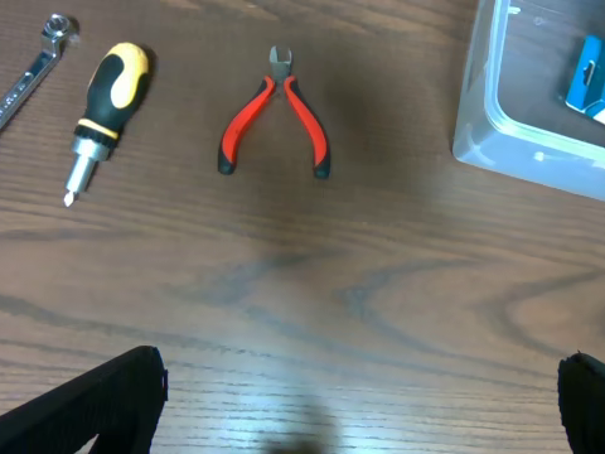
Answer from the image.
[INFO] the yellow-handled screwdriver offset from fingertips: left: 16.7 centimeters, up: 3.9 centimeters, forward: 22.0 centimeters
[INFO] the pliers depth along approach from the gripper tips: 26.7 centimeters
[INFO] the wrench forward offset from the jaw tips along the tool axis: 25.7 centimeters
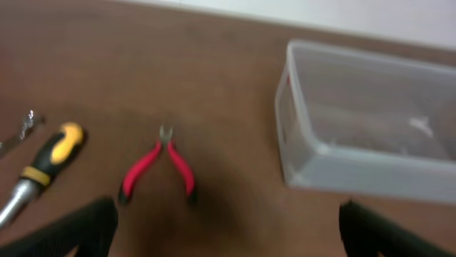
[INFO] the stubby yellow-and-black screwdriver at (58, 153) depth along approach from the gripper tips: 13.3 centimeters
[INFO] the pliers forward offset from the jaw tips along the tool axis: 15.7 centimeters
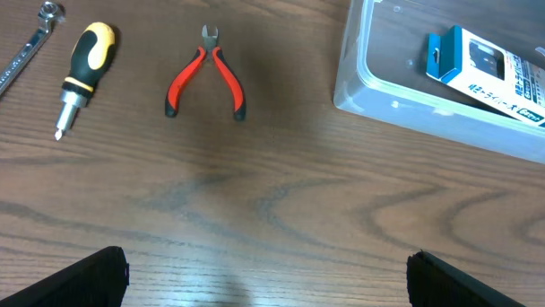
[INFO] the wrench depth along approach from the gripper tips: 25.5 centimeters
[INFO] the yellow-handled screwdriver forward offset from the jaw tips along the tool axis: 22.1 centimeters
